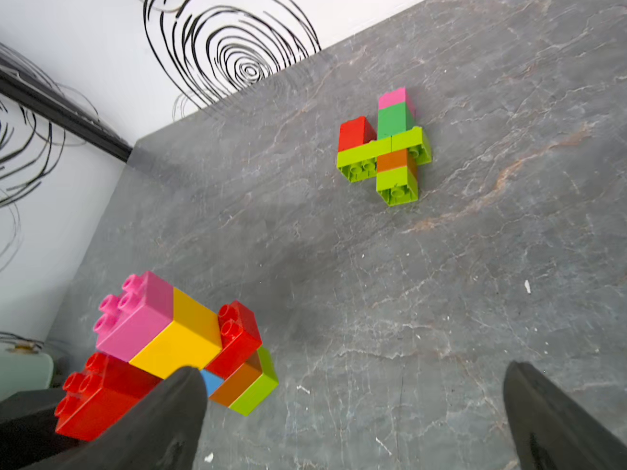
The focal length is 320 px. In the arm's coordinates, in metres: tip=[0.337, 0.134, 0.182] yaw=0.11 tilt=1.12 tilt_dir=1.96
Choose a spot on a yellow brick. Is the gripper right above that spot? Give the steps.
Yellow brick: pixel (186, 345)
Going straight down, the gripper lands at: (481, 407)
Gap right in the picture ≈ -0.132 m
Gap up in the picture ≈ 0.026 m
Picture right, in the arm's axes = (cos(yaw), sin(yaw)) = (cos(0.11), sin(0.11)) = (0.994, 0.110)
Picture up, in the arm's axes = (-sin(yaw), cos(yaw)) = (-0.110, 0.994)
Move = gap right × picture right + gap up × picture up = -0.132 × (0.994, 0.110) + 0.026 × (-0.110, 0.994) = (-0.134, 0.011) m
Goal = tip + move = (0.337, 0.134) + (-0.134, 0.011) = (0.203, 0.145) m
Length of the move = √((-0.134)² + 0.011²) = 0.134 m
Lined up (within 0.02 m)? 0.134 ≥ 0.02, so no
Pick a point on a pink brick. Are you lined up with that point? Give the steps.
Pink brick: pixel (137, 315)
Going straight down, the gripper lands at: (481, 407)
Gap right in the picture ≈ -0.133 m
Gap up in the picture ≈ 0.035 m
Picture right, in the arm's axes = (cos(yaw), sin(yaw)) = (cos(0.11), sin(0.11)) = (0.994, 0.110)
Picture up, in the arm's axes = (-sin(yaw), cos(yaw)) = (-0.110, 0.994)
Move = gap right × picture right + gap up × picture up = -0.133 × (0.994, 0.110) + 0.035 × (-0.110, 0.994) = (-0.136, 0.020) m
Goal = tip + move = (0.337, 0.134) + (-0.136, 0.020) = (0.201, 0.154) m
Length of the move = √((-0.136)² + 0.020²) = 0.137 m
Lined up (within 0.02 m)? 0.137 ≥ 0.02, so no
